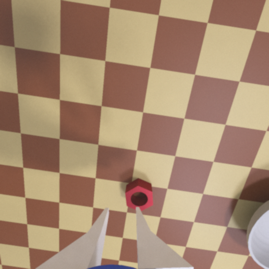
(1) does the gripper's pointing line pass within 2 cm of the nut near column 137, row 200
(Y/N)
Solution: N
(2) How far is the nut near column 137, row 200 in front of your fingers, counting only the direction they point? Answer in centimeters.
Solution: About 6 cm
